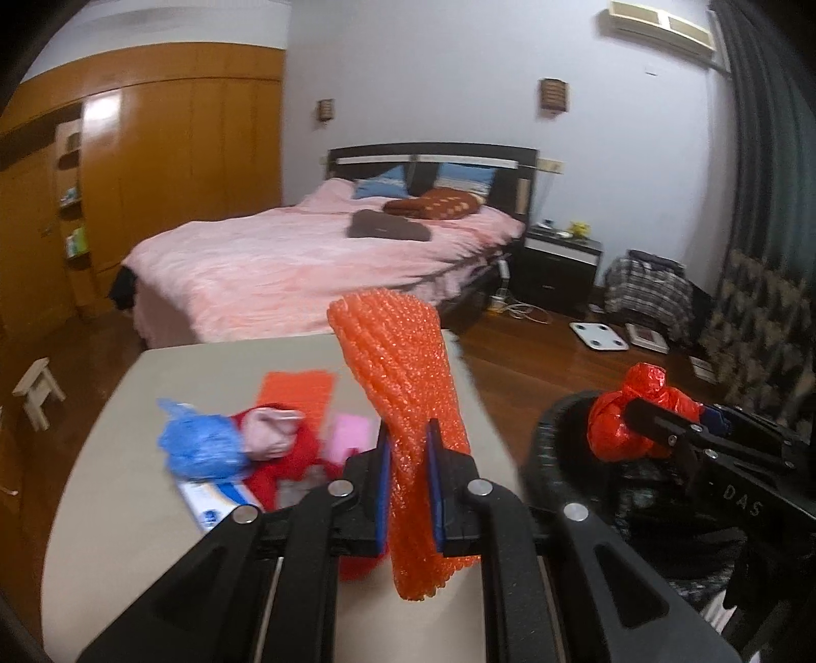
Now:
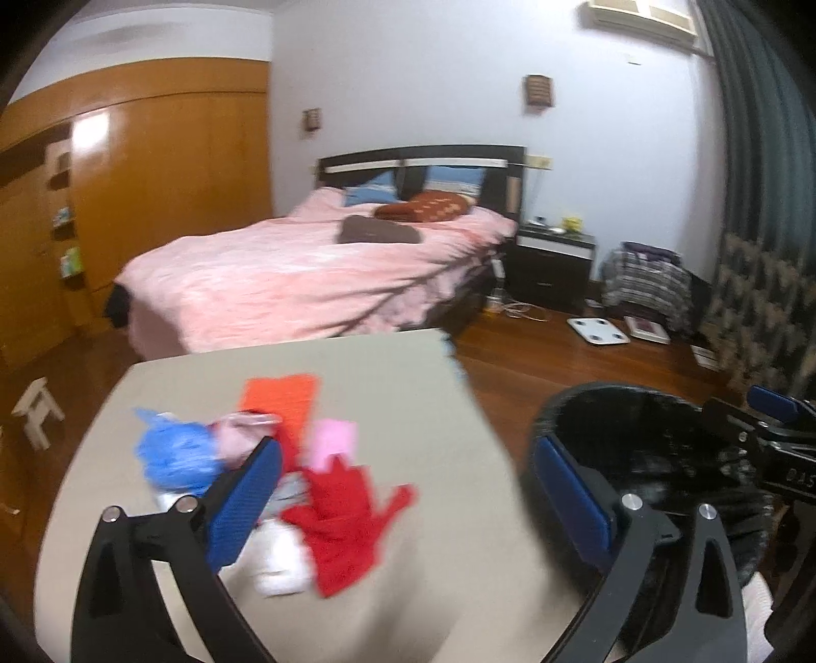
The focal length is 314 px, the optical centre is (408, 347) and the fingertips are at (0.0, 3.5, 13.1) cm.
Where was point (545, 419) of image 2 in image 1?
[547, 423]
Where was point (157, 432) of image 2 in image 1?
[181, 423]
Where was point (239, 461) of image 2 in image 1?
[267, 454]
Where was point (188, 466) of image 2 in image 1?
[213, 458]
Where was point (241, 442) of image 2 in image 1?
[269, 436]
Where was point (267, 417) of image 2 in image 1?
[293, 413]
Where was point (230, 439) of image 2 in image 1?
[258, 433]
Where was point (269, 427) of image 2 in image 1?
[293, 422]
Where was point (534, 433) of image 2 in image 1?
[535, 436]
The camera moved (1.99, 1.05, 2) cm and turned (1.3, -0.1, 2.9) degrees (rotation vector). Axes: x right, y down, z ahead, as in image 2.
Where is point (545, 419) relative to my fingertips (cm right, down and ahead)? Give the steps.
Same point in image 1: (547, 423)
Lens distortion: small
With the camera's turn undone = (547, 423) rotated by (-1.3, 0.1, -2.9) degrees = (552, 423)
Shift in x = 552 − 545 = 7 px, too small to triangulate
Estimated depth ≈ 29.4 cm
Right of the camera ≈ 14.1 cm
Down from the camera ≈ 7.4 cm
Offset = (right, down, depth) − fingertips = (14.1, 7.4, 29.4) − (0.0, 3.5, 13.1) = (14.1, 3.9, 16.3) cm
Between the fingers? no
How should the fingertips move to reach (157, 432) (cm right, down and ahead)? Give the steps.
Same point in image 1: (181, 423)
Lens distortion: too large to triangulate
Estimated depth ≈ 20.6 cm
Right of the camera ≈ -22.5 cm
Down from the camera ≈ 7.6 cm
Offset = (right, down, depth) − fingertips = (-22.5, 7.6, 20.6) − (0.0, 3.5, 13.1) = (-22.5, 4.1, 7.5) cm
Between the fingers? no
